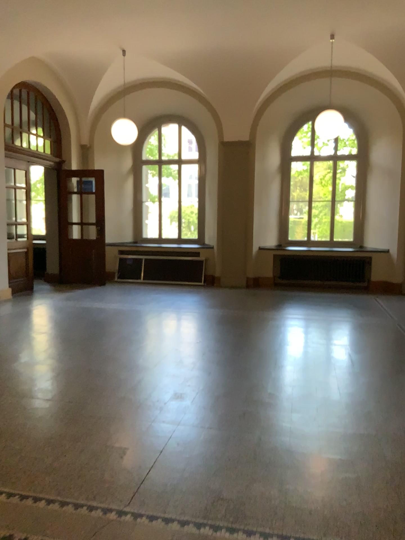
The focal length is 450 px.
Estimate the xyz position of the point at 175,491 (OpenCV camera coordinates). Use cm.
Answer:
(-15, 124, 247)

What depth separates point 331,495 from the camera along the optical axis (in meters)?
2.47

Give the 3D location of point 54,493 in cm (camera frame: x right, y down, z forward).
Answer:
(-80, 125, 246)

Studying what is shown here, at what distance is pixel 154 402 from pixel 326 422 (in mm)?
1363

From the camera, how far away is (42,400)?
12.1 ft

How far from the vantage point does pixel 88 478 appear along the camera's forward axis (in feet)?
8.52

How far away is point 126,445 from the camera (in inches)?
118

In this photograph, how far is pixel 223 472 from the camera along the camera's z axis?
105 inches

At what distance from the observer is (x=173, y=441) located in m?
3.06

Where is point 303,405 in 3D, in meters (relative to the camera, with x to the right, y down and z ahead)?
(0.83, 1.15, 3.69)

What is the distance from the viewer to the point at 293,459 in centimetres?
283

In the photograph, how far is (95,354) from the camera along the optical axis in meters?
4.99

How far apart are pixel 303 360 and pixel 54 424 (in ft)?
8.76

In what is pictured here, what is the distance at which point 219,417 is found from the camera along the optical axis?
3.43 meters

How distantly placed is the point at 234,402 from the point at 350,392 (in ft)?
3.49
